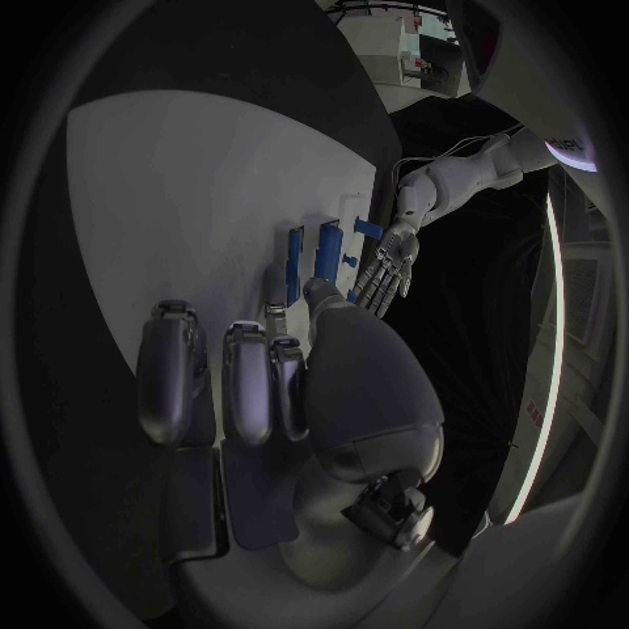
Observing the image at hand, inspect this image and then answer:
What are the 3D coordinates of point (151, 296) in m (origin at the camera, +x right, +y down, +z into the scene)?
(-0.075, -0.007, 0.063)

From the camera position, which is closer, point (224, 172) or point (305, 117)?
point (224, 172)

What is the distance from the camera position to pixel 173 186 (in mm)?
57

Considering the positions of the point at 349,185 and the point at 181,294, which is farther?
the point at 349,185

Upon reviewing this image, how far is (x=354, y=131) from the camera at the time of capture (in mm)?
177

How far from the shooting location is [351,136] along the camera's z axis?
176 mm

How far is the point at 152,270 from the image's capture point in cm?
6.1

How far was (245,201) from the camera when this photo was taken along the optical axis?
0.310 ft

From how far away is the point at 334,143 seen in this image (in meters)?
0.151

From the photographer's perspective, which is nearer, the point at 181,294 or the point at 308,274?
the point at 181,294

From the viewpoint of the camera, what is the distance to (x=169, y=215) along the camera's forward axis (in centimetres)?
6.0

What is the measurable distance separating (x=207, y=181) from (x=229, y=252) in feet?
0.118

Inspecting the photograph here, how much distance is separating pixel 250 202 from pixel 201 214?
0.034 meters

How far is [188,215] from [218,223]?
0.060 feet

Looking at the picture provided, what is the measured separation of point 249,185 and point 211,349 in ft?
0.284

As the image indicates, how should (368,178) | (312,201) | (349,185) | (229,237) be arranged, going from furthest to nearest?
1. (368,178)
2. (349,185)
3. (312,201)
4. (229,237)

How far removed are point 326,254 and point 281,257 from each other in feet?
0.143

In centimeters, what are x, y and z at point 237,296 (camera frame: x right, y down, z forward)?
(-4.9, -0.9, 11.3)

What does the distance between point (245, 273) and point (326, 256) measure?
3.02 inches

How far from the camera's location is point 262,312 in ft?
0.464

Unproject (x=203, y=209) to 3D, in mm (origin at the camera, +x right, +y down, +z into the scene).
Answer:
(-54, -43, 74)

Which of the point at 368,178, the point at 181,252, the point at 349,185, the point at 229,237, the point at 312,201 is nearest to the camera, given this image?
the point at 181,252

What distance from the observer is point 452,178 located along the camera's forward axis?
0.297m
